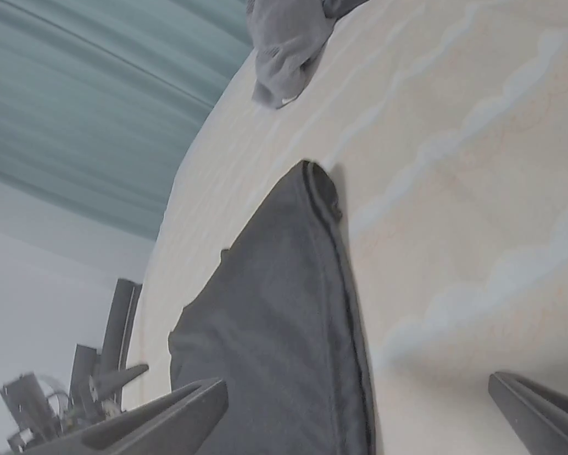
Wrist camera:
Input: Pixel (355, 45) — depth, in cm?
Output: 26.8 cm
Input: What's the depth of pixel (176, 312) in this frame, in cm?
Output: 50.1 cm
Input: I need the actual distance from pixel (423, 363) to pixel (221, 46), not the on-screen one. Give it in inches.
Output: 66.4 in
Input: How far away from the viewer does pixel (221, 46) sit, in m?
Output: 1.389 m
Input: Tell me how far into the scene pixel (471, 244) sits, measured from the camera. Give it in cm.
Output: 10.0 cm
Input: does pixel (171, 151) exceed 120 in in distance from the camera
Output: no
